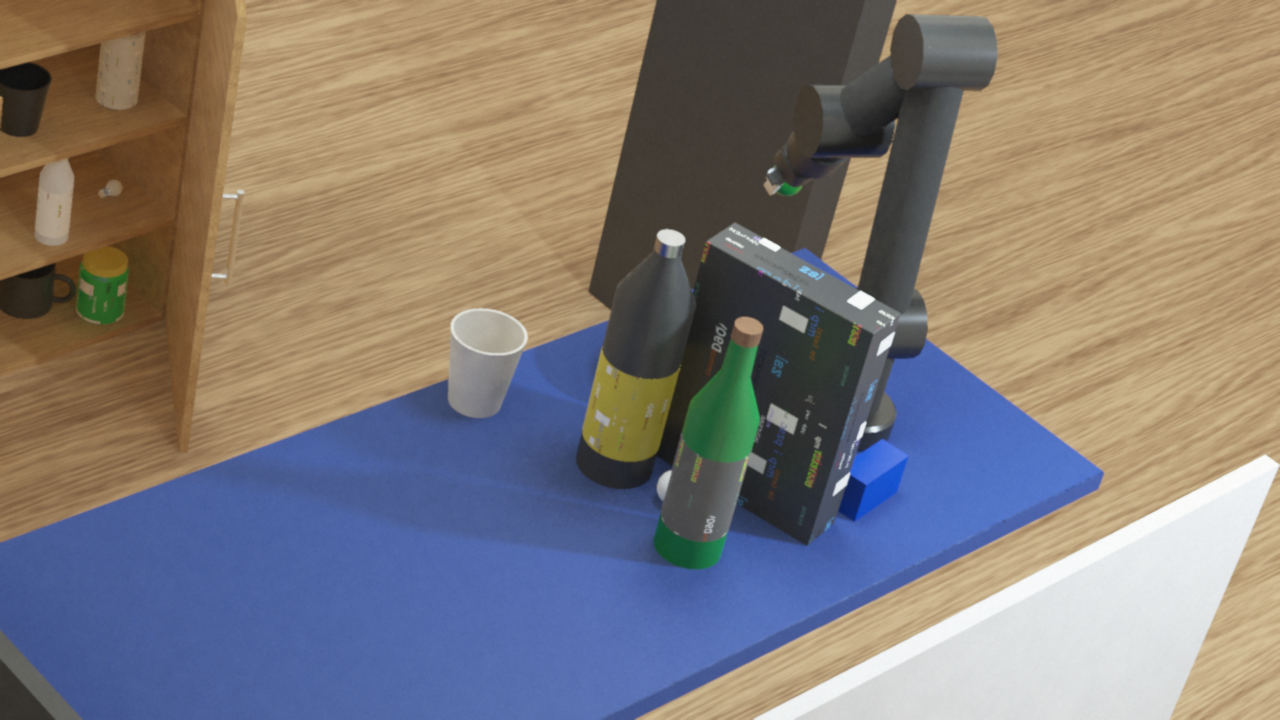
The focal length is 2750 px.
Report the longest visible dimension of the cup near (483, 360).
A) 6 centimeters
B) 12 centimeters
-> B
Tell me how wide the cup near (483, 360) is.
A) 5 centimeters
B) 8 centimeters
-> B
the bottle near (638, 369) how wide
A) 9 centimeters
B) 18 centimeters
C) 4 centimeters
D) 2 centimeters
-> A
